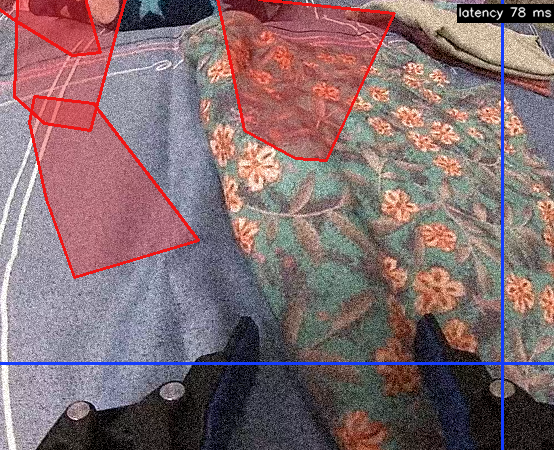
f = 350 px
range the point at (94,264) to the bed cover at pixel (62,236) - 0.03 m
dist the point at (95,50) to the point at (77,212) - 0.22 m
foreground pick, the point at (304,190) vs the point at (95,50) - the point at (304,190)
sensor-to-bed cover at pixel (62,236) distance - 0.14 m
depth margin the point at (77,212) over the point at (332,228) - 0.02 m
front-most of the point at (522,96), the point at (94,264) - the point at (94,264)
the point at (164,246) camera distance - 0.14 m
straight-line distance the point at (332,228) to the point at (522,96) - 0.37 m
